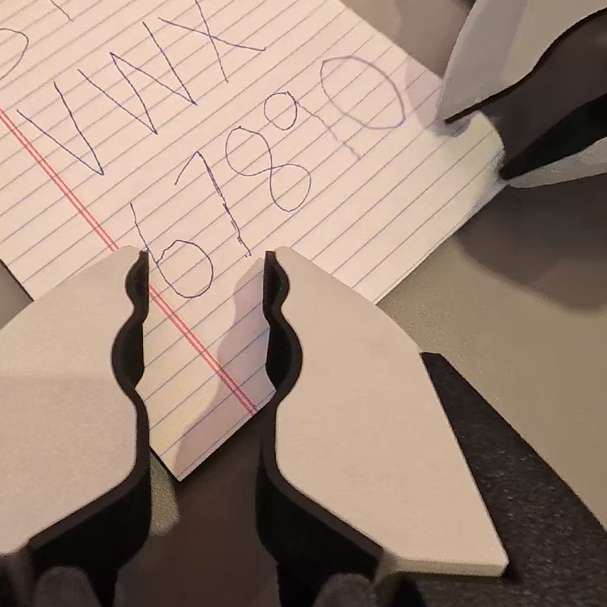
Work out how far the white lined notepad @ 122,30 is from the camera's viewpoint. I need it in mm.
159 mm

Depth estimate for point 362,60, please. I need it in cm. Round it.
17 cm

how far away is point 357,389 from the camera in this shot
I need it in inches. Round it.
4 in

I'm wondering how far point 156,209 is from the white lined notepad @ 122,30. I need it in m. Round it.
0.06 m

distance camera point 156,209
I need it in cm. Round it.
15 cm

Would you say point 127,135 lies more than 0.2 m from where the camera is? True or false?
False

